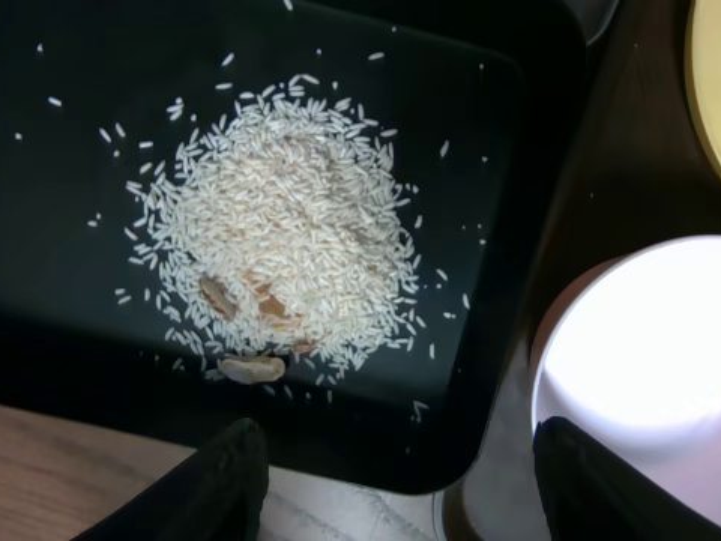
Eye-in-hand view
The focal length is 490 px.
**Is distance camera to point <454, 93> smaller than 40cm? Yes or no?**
yes

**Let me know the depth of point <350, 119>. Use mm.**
204mm

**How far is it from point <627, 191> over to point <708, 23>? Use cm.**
7.2cm

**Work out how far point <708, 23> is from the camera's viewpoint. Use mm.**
183mm

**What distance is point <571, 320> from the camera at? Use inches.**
8.0in

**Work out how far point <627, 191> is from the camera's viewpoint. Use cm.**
20.0cm

